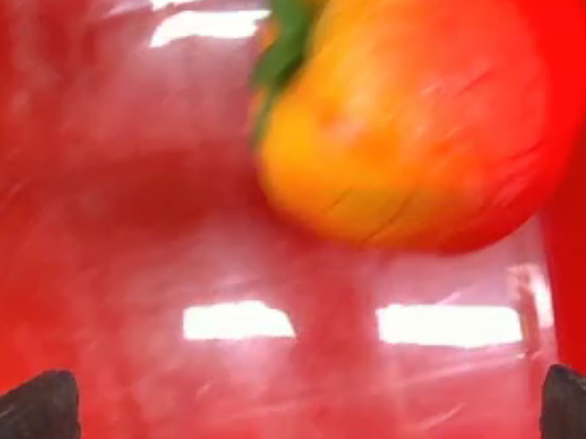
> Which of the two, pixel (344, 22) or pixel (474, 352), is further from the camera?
pixel (474, 352)
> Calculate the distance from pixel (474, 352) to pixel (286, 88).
approximately 11.1 centimetres
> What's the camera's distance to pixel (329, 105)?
approximately 15.3 centimetres
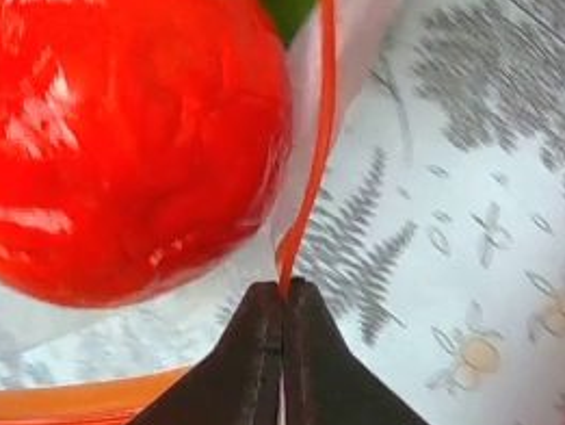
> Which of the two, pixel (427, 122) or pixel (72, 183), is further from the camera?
pixel (427, 122)
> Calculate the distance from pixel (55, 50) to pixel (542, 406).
approximately 21.2 centimetres
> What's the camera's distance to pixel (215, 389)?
approximately 9.6 centimetres
